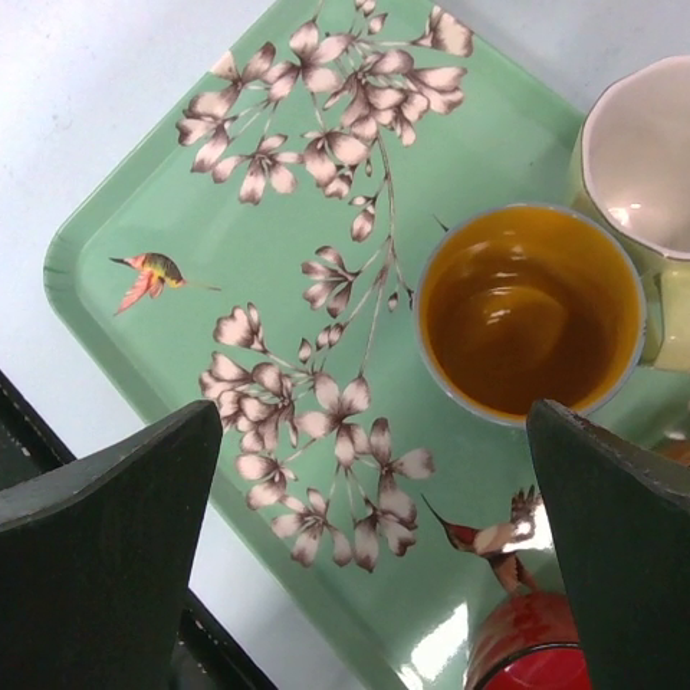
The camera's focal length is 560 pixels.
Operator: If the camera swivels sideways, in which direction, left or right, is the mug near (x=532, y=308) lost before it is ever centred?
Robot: Left.
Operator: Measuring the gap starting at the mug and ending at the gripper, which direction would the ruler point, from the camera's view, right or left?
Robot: Left.
